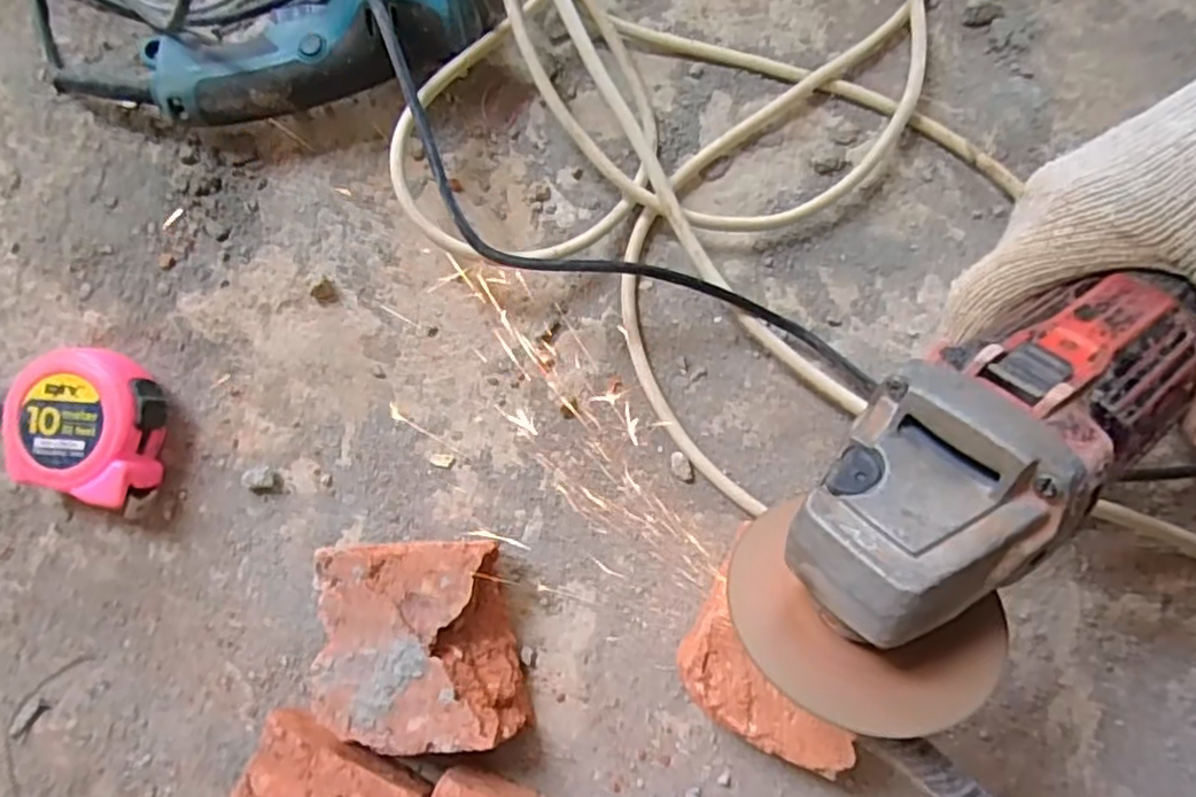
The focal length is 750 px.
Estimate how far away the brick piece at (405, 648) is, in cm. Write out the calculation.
Endpoints: (307, 682), (527, 682)
Real size ~ 12.3 cm
Size in the image = 527 - 307 = 220 px
Depth = focal length * real size / size in the image = 750 * 12.3 / 220 = 41.9 cm
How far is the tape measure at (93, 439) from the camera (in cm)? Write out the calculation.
Endpoints: (0, 424), (167, 424)
Real size ~ 10.1 cm
Size in the image = 167 - 0 = 167 px
Depth = focal length * real size / size in the image = 750 * 10.1 / 167 = 45.4 cm
